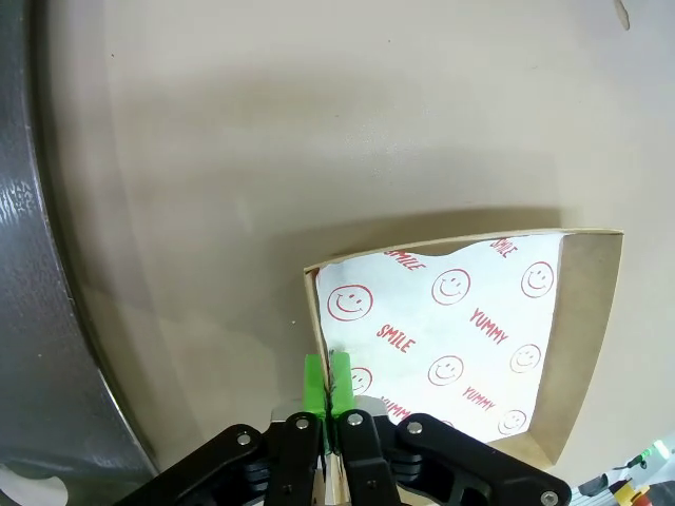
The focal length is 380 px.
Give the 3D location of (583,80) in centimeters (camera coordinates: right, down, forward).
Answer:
(11.1, -7.9, 13.2)

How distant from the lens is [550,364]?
0.174 meters

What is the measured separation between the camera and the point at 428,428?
0.312 ft

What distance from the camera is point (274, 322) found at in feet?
0.515

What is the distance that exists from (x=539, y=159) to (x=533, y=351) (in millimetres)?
96

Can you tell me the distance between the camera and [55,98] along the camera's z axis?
114 mm

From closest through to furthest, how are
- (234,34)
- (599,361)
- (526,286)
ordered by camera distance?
(234,34), (526,286), (599,361)

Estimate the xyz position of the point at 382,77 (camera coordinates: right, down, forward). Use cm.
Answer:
(1.7, -6.6, 12.7)

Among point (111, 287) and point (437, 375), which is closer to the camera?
point (111, 287)

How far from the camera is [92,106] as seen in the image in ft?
0.387

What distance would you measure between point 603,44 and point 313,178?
0.497 ft

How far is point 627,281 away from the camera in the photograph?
17.2cm

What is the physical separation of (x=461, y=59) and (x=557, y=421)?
185 millimetres

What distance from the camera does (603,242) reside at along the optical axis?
138 millimetres

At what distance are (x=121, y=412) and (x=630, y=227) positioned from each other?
281 millimetres

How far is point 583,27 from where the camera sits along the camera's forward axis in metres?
0.123

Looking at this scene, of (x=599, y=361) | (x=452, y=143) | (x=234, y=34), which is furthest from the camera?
(x=599, y=361)

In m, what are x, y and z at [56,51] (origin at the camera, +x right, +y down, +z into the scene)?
(-0.113, -0.083, 0.107)

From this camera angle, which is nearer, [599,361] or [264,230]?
[264,230]

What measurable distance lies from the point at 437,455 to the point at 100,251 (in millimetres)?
144

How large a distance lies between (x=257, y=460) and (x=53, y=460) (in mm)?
199

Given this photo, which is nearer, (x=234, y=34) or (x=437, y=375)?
(x=234, y=34)

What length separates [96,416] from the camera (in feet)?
0.532
